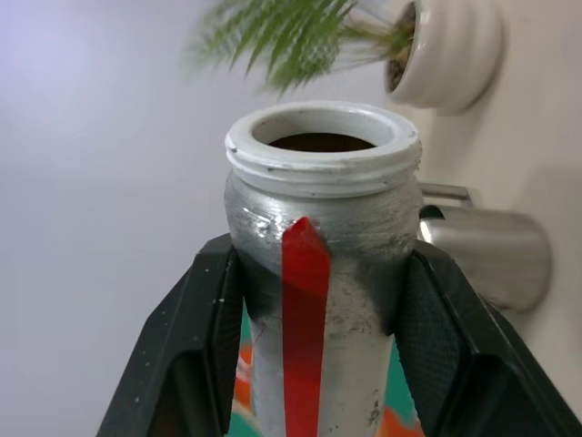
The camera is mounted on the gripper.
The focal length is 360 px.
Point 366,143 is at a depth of 0.086 m.
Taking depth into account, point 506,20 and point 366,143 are 0.342 m apart.
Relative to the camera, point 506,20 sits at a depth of 0.325 m.
